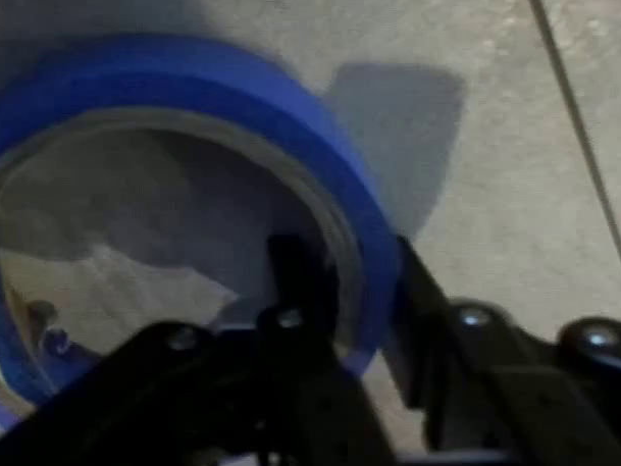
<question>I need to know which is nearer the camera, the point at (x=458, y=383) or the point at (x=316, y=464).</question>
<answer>point at (x=316, y=464)</answer>
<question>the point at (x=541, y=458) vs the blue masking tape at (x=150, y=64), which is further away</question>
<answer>blue masking tape at (x=150, y=64)</answer>
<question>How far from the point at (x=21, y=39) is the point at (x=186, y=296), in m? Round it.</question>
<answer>0.07</answer>
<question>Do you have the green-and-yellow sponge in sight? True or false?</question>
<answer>false</answer>
